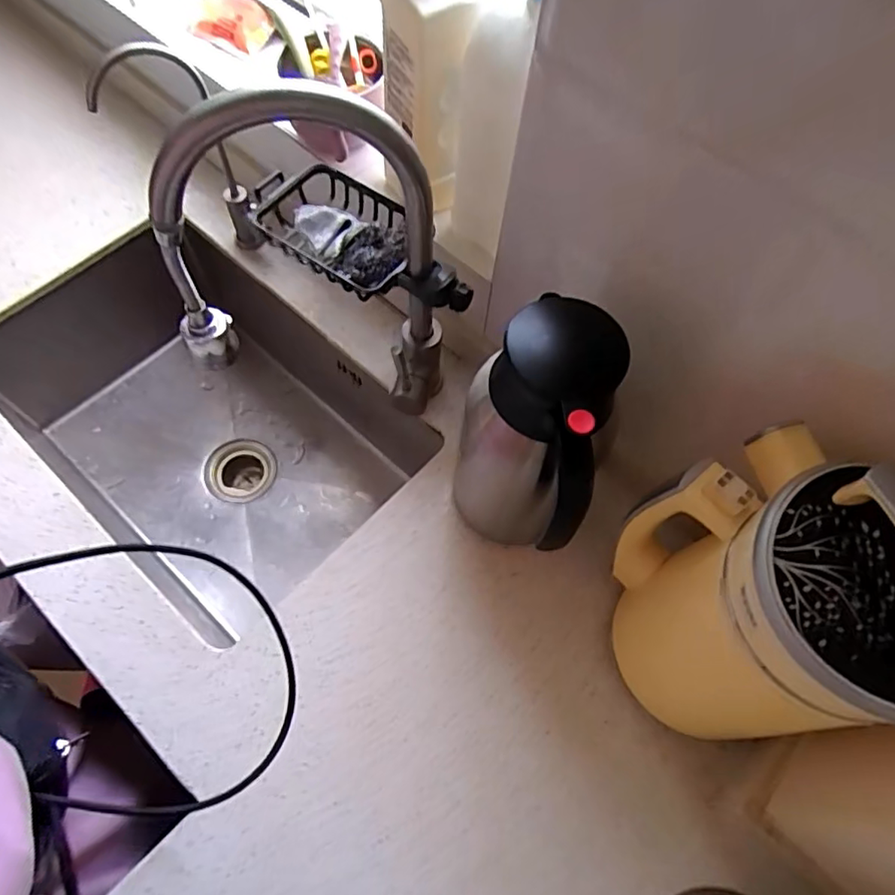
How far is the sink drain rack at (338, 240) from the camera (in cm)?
61.7
